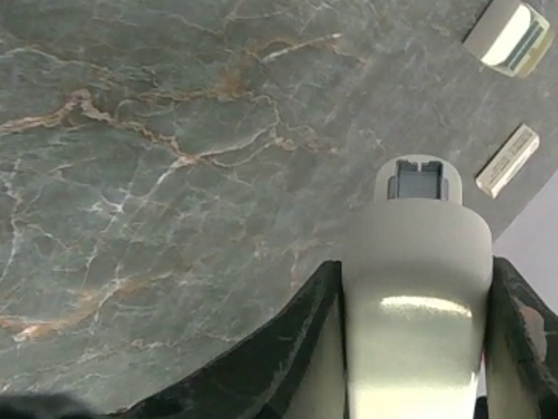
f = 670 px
Checking: how far is pixel column 121, row 110 from my camera right now?
Answer: 17.3 centimeters
hey which is further back, pixel column 212, row 300 or pixel column 209, row 48
Answer: Pixel column 212, row 300
Tell me the distance from the camera to pixel column 54, row 305.
Answer: 21.2 centimeters
Seen from the camera, which is farther off, pixel column 6, row 274 or pixel column 308, row 325?
Answer: Pixel column 6, row 274
If you stretched a string from pixel column 212, row 300 straight to pixel column 544, row 275, how long would it be?
Answer: 58.2 centimeters
From pixel column 209, row 48, how far is pixel column 121, row 110?
Answer: 2.7 centimeters
Find the real distance, not the image one, between pixel column 6, row 274 and pixel column 54, row 305.
Answer: 2.8 centimeters
